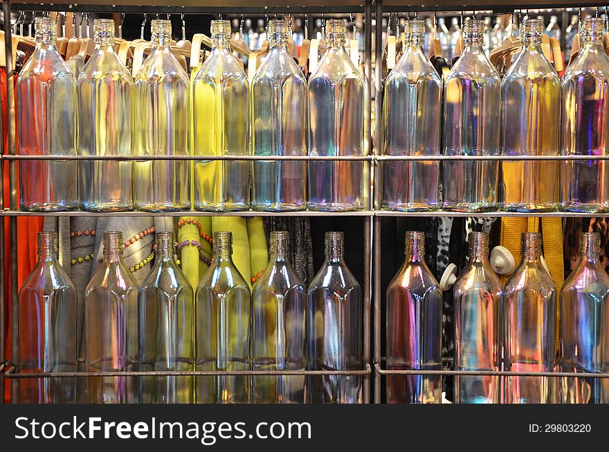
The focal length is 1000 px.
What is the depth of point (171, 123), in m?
1.458
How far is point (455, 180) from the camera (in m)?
1.458
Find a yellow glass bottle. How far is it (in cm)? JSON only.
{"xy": [220, 126], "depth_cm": 145.9}
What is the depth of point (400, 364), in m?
1.489
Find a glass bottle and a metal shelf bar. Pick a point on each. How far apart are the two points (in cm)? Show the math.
Glass bottle: at (47, 125), depth ≈ 144.9 cm
Metal shelf bar: at (194, 374), depth ≈ 144.7 cm
Offset in the image plane ≈ 42.1 cm
Depth offset = 144.9 − 144.7 = 0.2 cm
Total distance = √(offset in the image plane² + depth offset²) = √(42.1² + 0.2²) = 42.1 cm
